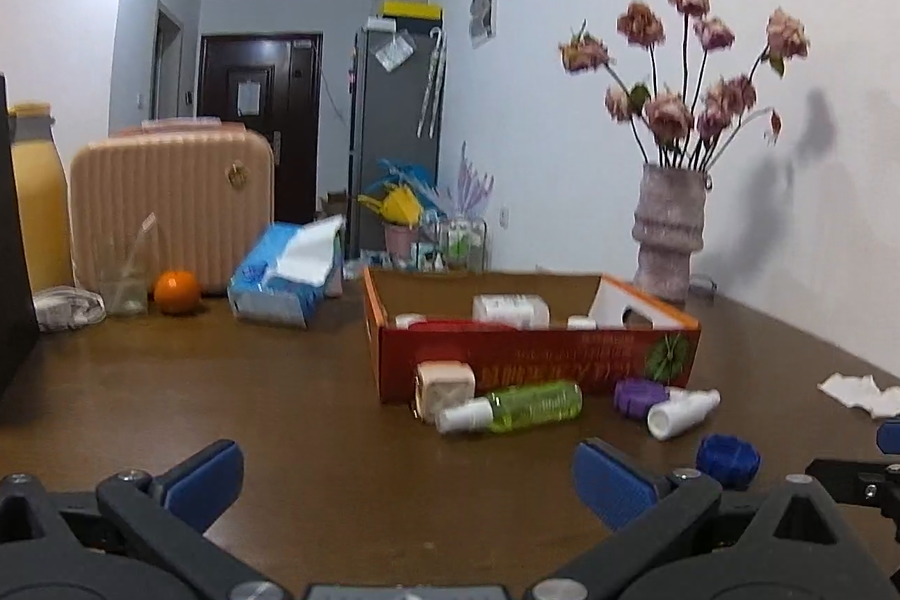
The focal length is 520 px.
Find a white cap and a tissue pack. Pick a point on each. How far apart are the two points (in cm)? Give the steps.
White cap: pixel (476, 415), depth: about 38.7 cm
Tissue pack: pixel (260, 295), depth: about 59.5 cm
Offset across the image: about 24.7 cm
Depth offset = 59.5 - 38.7 = 20.8 cm
Total distance = sqrt(offset across the image^2 + depth offset^2) = sqrt(24.7^2 + 20.8^2) = 32.3 cm
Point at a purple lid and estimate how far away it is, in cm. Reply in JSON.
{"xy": [634, 396], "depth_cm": 42.5}
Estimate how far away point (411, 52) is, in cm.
299.9
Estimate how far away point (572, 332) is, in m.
0.443
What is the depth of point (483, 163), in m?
2.447
